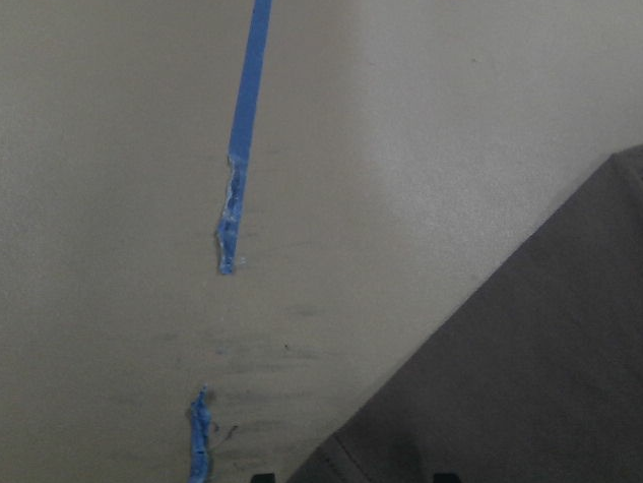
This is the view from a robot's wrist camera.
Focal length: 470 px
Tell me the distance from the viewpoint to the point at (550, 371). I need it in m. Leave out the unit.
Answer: 0.184
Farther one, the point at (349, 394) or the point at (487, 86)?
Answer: point at (487, 86)
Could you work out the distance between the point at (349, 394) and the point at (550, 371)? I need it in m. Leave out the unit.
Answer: 0.080
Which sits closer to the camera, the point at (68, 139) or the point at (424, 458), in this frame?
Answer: point at (424, 458)
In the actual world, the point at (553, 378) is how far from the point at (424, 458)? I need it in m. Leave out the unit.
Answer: 0.061
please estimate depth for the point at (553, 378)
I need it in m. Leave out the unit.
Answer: 0.183
